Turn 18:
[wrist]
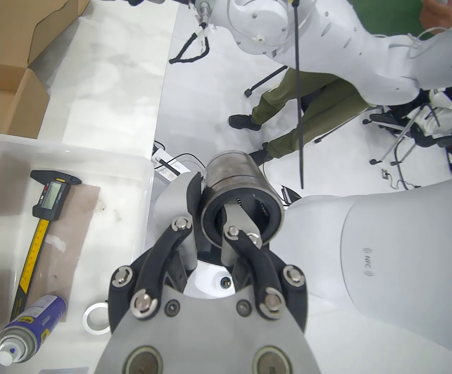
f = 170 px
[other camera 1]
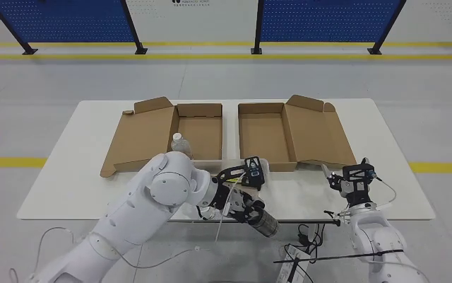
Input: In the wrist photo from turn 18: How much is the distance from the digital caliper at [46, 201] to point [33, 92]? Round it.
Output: 17 centimeters
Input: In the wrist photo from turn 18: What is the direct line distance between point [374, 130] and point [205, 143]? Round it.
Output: 226 centimeters
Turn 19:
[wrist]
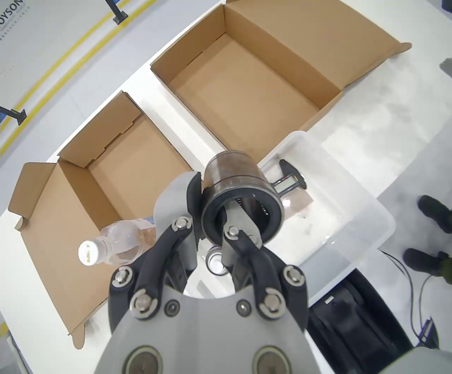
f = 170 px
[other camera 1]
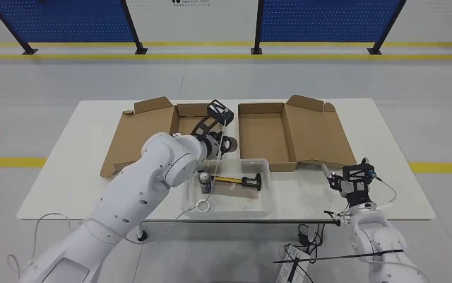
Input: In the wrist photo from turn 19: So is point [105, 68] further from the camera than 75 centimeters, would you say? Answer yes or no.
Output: yes
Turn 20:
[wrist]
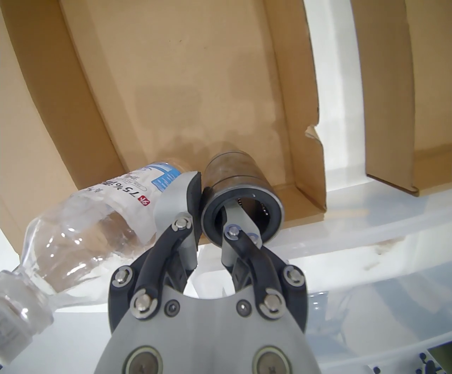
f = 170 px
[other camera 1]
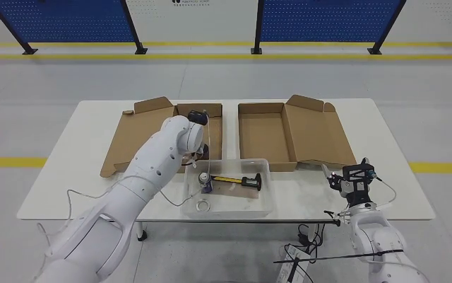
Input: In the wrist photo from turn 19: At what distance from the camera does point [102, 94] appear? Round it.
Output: 147 centimeters
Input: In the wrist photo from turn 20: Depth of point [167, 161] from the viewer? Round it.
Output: 20 centimeters
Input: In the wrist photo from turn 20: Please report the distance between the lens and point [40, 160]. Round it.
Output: 16 centimeters
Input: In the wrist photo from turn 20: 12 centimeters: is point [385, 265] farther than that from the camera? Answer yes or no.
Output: yes
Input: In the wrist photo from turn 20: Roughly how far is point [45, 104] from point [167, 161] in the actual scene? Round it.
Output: 12 centimeters
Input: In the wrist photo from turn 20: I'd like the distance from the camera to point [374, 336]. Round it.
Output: 19 centimeters
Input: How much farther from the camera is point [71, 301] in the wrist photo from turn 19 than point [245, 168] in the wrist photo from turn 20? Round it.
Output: 24 centimeters
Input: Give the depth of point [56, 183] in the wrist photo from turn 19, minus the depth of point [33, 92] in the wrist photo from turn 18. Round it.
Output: 13 centimeters
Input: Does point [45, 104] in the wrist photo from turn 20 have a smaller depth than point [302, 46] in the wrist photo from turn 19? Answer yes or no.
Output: yes
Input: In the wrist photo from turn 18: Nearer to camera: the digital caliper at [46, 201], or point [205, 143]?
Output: the digital caliper at [46, 201]
